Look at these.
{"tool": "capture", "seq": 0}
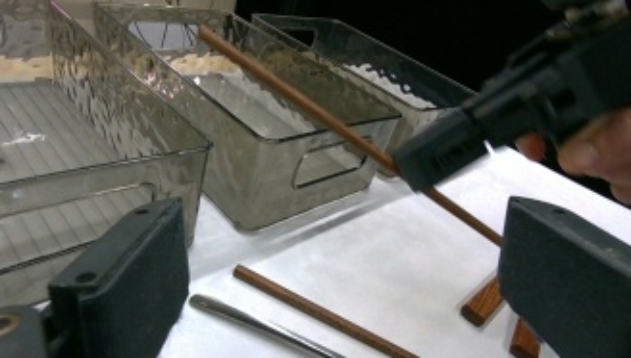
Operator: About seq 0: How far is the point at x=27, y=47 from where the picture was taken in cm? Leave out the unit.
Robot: 36.5
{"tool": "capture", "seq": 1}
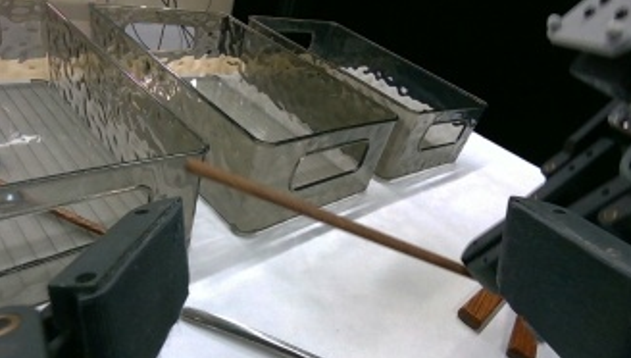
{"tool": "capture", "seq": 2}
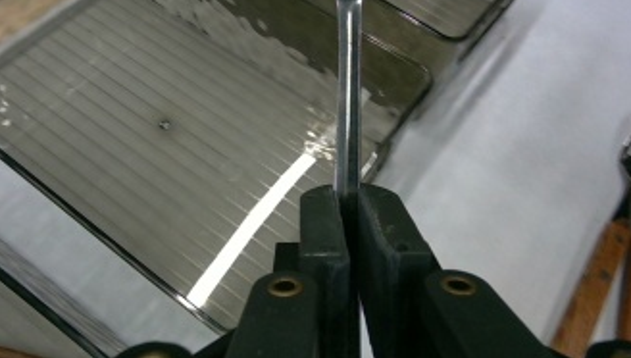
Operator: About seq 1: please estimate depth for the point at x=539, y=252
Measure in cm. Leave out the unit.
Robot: 8.7
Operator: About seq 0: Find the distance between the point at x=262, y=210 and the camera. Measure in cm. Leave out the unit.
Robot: 28.6
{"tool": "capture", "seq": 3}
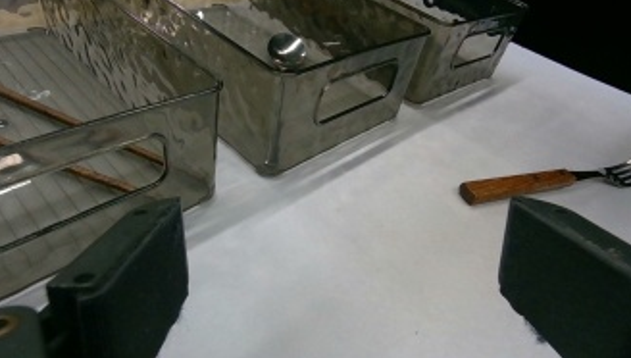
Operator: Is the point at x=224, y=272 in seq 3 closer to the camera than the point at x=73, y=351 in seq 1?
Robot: No.
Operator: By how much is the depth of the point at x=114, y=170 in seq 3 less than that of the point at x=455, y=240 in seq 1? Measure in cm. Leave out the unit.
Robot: 11.1
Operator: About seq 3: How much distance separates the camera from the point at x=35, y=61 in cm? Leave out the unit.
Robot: 32.3
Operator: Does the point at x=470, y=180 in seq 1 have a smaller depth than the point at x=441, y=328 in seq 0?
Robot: No.
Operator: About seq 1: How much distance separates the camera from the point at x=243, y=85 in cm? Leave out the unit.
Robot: 50.2
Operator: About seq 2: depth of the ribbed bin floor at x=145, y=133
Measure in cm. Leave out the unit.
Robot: 26.3
